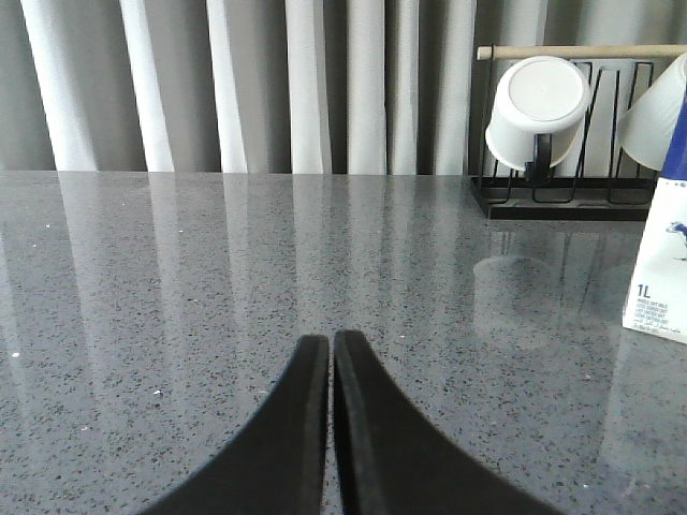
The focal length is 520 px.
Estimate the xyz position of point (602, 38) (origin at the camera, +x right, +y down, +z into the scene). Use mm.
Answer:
(333, -253, 685)

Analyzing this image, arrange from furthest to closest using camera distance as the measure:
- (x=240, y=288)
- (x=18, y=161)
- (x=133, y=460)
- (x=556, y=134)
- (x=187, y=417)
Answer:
1. (x=18, y=161)
2. (x=556, y=134)
3. (x=240, y=288)
4. (x=187, y=417)
5. (x=133, y=460)

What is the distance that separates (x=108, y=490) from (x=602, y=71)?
2.017ft

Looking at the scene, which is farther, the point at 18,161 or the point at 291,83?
the point at 18,161

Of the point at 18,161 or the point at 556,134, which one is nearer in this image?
the point at 556,134

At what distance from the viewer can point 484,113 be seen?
2.315 ft

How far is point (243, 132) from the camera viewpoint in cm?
77.6

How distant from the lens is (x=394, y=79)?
2.437 feet

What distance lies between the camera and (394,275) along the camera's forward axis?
453mm

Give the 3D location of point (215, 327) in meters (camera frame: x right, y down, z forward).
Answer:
(-0.092, 0.067, 0.377)

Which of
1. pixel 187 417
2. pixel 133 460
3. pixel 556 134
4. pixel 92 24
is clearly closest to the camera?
pixel 133 460

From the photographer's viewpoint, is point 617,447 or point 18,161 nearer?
point 617,447

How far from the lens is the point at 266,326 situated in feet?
1.24

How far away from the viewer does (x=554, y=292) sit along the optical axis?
16.61 inches

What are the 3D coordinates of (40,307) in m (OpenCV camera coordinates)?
(-0.237, 0.057, 0.414)

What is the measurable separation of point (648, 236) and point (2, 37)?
2.878 ft

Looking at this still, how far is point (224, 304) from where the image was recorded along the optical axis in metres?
0.41

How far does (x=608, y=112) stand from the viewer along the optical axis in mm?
638

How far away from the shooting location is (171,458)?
262 mm

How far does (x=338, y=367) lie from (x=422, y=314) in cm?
29.8

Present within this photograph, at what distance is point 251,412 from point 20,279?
0.29 meters

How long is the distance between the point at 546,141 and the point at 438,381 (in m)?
0.31

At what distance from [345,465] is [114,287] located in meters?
0.41
